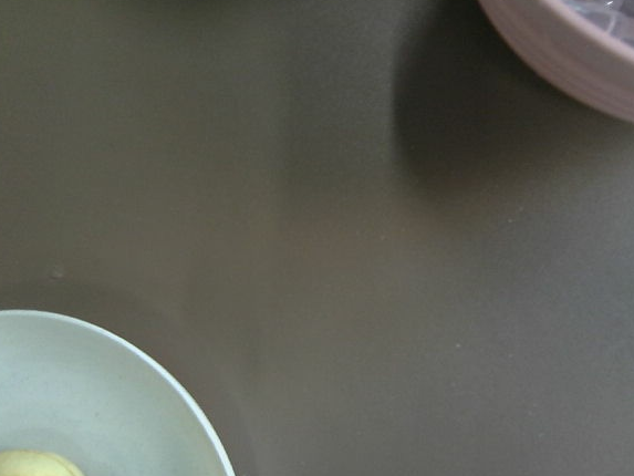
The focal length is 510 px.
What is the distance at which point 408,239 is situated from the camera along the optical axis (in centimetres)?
22.7

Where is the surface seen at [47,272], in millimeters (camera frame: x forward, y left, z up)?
(249, 131, -17)

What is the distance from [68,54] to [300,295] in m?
0.170

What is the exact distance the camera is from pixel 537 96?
227 millimetres

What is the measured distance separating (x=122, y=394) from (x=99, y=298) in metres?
0.047

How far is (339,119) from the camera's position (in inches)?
9.38

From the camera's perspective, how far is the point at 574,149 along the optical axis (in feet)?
0.730

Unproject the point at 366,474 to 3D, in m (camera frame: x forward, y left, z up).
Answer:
(0.218, -0.021, -0.102)

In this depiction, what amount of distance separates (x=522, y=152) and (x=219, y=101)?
0.142m

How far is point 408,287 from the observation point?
0.225 meters

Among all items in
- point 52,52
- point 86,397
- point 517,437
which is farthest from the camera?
point 52,52

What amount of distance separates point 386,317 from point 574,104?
12.5 centimetres

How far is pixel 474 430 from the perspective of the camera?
214 millimetres

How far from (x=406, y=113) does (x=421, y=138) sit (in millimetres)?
14

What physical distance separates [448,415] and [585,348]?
2.52 inches

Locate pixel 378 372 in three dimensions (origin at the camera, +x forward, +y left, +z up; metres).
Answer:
(0.222, -0.027, -0.059)

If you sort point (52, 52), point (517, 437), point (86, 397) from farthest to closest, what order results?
point (52, 52), point (86, 397), point (517, 437)

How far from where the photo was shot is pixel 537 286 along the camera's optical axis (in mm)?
218

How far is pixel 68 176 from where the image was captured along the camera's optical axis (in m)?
0.253

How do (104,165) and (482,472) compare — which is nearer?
(482,472)

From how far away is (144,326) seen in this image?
9.41 inches

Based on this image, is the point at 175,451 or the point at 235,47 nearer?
the point at 175,451
